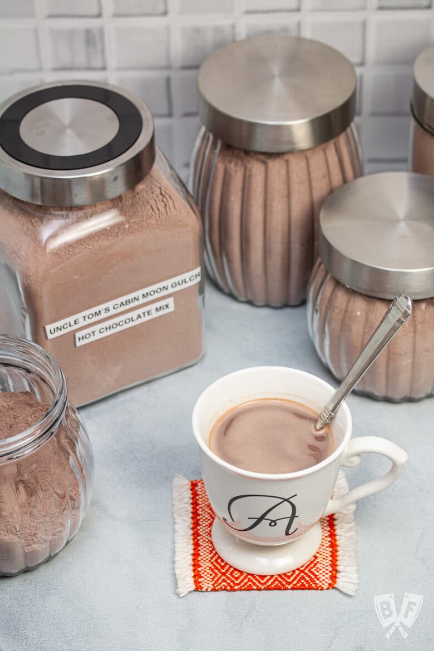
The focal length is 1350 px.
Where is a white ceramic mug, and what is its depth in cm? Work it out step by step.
Location: (286, 491)
Edges: (271, 571), (288, 368)
Apparent span = sqrt((288 - 271)^2 + (571 - 368)^2) = 204 px
True span ≈ 11.7 cm
Depth = focal length * true span / apparent span = 1350 * 11.7 / 204 = 77.4 cm
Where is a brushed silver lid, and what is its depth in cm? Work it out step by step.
Location: (276, 94)
Edges: (200, 94), (354, 92)
Apparent span = sqrt((354 - 200)^2 + (94 - 92)^2) = 154 px
True span ≈ 10.4 cm
Depth = focal length * true span / apparent span = 1350 * 10.4 / 154 = 91.2 cm
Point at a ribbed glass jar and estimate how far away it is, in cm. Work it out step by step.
Location: (267, 213)
Edges: (227, 292), (351, 124)
Apparent span = sqrt((351 - 227)^2 + (292 - 124)^2) = 209 px
True span ≈ 14.4 cm
Depth = focal length * true span / apparent span = 1350 * 14.4 / 209 = 93.0 cm
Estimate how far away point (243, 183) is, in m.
0.914
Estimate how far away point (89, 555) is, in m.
0.815
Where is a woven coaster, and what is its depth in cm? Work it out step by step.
Location: (230, 578)
Edges: (176, 539), (356, 563)
Apparent span = sqrt((356 - 176)^2 + (563 - 539)^2) = 182 px
True span ≈ 10.9 cm
Depth = focal length * true span / apparent span = 1350 * 10.9 / 182 = 80.9 cm
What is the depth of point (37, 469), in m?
0.773
